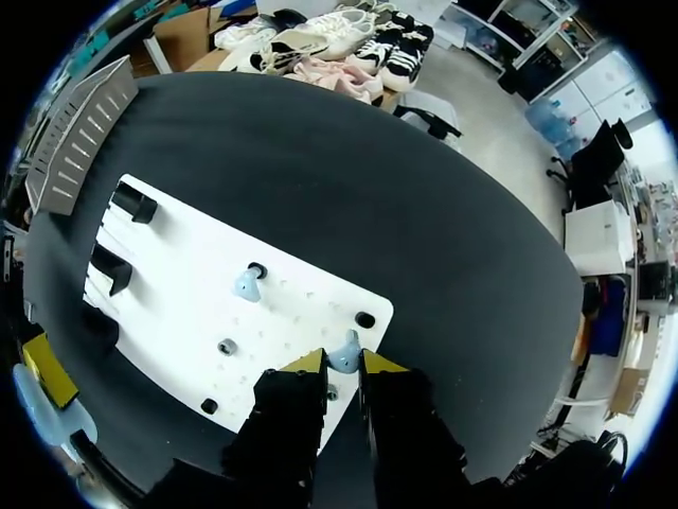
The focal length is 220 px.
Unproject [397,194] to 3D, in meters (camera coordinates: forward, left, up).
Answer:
(0.176, -0.045, 0.060)

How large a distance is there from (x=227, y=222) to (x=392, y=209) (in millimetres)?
132

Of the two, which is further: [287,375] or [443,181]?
[443,181]

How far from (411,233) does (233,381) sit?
0.18 meters

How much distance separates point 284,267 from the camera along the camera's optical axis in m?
0.15

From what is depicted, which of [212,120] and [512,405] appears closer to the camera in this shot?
[212,120]

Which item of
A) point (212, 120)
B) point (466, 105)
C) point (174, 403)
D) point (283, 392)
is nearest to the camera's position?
point (283, 392)

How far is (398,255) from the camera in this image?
17.2 centimetres

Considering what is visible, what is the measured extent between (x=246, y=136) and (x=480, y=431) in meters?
0.40

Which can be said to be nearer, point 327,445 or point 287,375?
point 287,375

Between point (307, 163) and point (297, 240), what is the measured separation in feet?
0.21

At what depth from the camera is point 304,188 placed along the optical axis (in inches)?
6.50

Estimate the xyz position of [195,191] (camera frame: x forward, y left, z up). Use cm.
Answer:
(15.2, 12.6, 6.4)

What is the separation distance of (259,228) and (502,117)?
2236mm

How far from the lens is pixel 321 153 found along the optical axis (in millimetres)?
170

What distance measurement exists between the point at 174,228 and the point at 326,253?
0.13 meters

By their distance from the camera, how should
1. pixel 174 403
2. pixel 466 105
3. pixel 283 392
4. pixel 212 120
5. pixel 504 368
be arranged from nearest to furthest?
1. pixel 283 392
2. pixel 174 403
3. pixel 212 120
4. pixel 504 368
5. pixel 466 105

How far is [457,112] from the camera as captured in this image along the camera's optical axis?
116.2 centimetres

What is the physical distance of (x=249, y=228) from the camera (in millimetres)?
157

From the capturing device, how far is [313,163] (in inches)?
6.60

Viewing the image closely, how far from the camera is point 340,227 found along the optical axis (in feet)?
0.55

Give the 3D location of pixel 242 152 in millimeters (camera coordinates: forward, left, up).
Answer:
(160, 88, 98)

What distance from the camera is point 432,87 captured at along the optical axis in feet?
3.81
